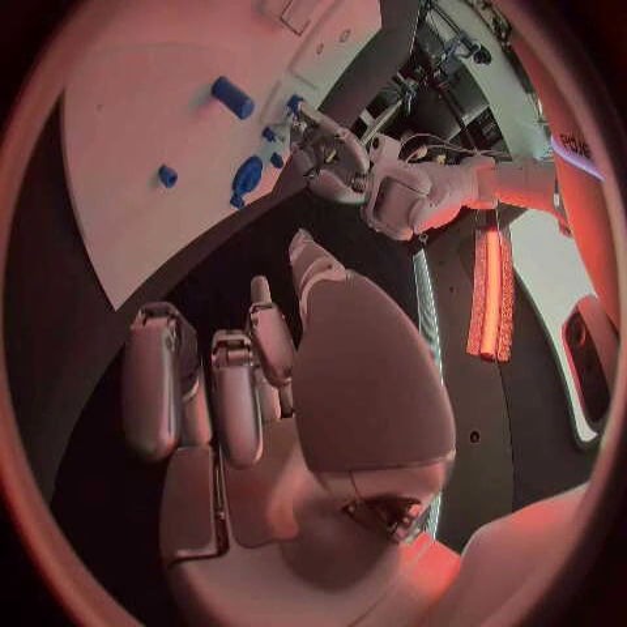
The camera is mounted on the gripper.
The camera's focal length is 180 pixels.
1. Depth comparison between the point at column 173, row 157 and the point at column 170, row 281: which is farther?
The point at column 170, row 281
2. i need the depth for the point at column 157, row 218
5.4 inches
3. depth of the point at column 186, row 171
5.2 inches
